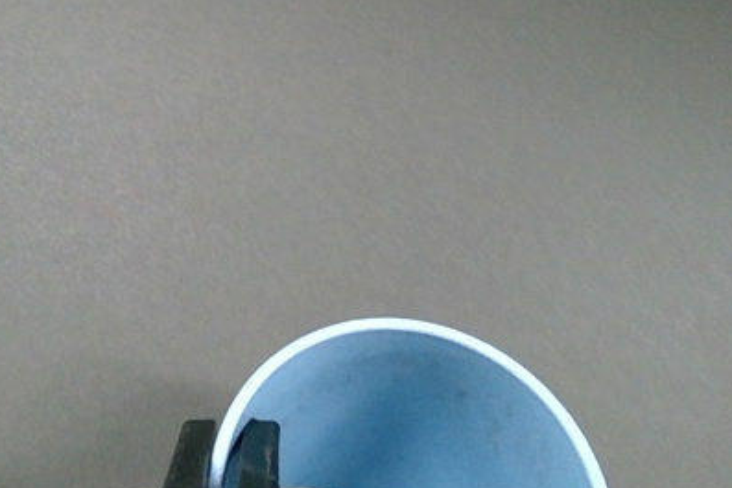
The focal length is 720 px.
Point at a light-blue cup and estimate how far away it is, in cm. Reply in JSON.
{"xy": [404, 415], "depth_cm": 18.5}
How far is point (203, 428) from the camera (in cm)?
15.8
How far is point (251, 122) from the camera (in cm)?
28.4
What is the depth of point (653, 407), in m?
0.255
